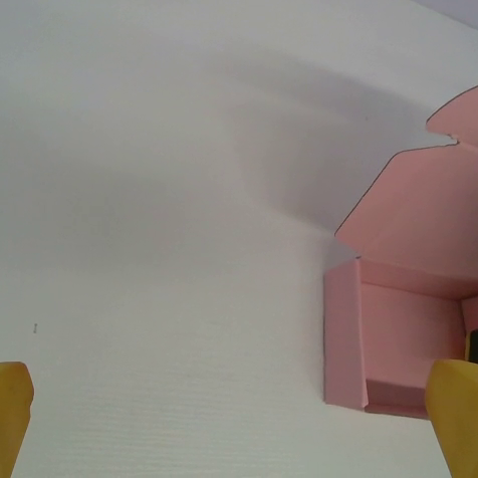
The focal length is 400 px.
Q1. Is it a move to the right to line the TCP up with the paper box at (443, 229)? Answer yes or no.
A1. yes

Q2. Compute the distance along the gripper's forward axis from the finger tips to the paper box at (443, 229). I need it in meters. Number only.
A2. 0.17

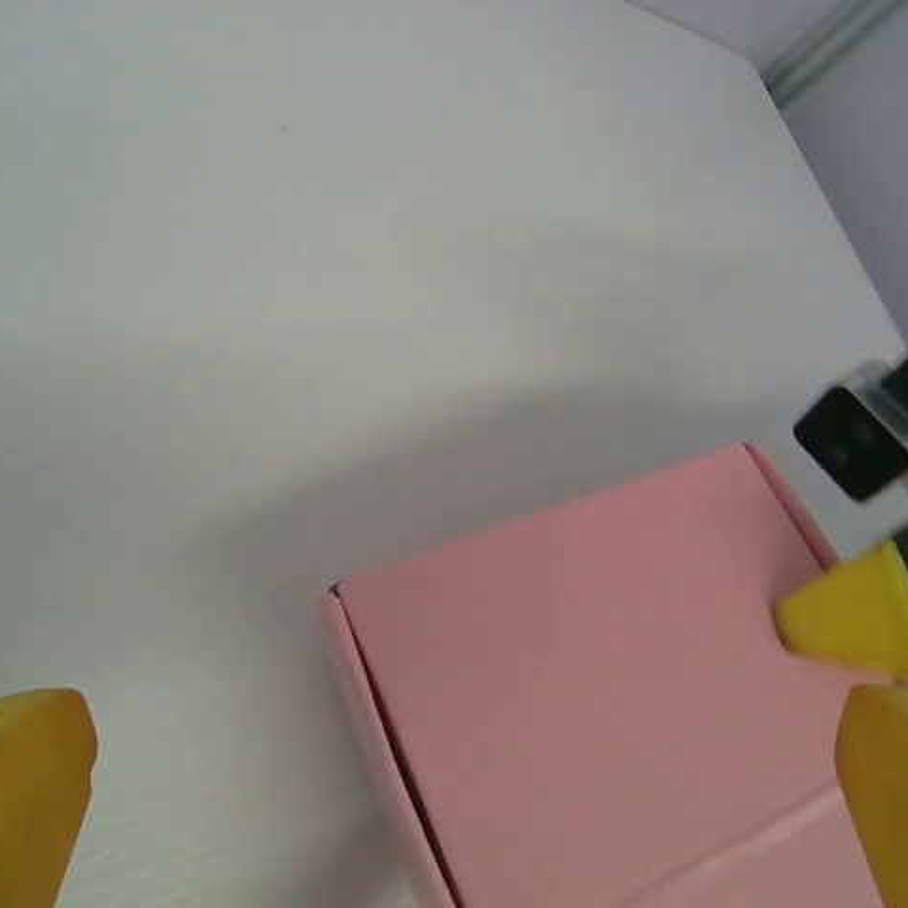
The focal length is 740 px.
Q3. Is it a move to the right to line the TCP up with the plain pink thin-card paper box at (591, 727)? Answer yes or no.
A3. yes

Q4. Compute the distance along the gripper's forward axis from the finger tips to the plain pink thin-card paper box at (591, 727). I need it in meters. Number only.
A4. 0.07

